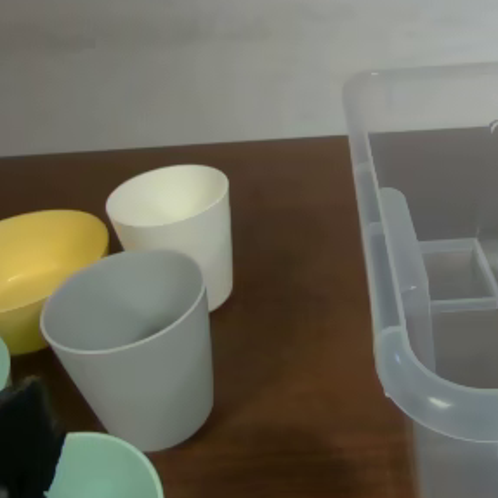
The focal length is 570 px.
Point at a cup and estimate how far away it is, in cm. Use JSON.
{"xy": [169, 205], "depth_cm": 37.8}
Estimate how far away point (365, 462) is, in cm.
27.6
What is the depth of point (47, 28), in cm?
58.8
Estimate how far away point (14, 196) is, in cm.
56.5
